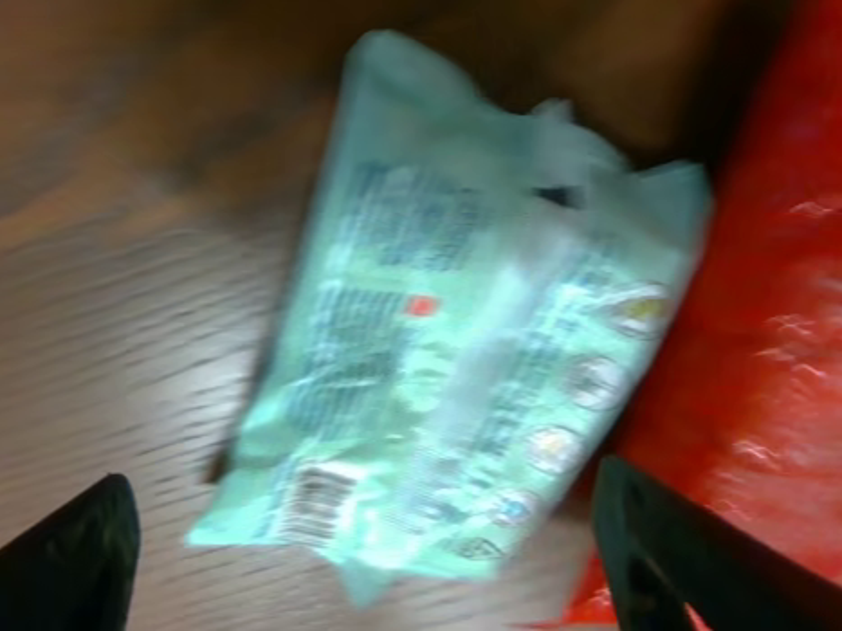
wrist frame vert delta from the tool axis to the pale green packet seen at (498, 255) = 1.2 inches up
distance, fingertips to the red plastic snack packet seen at (779, 424) = 3.9 inches
gripper advance to level with the pale green packet seen at (498, 255) = 1.6 inches
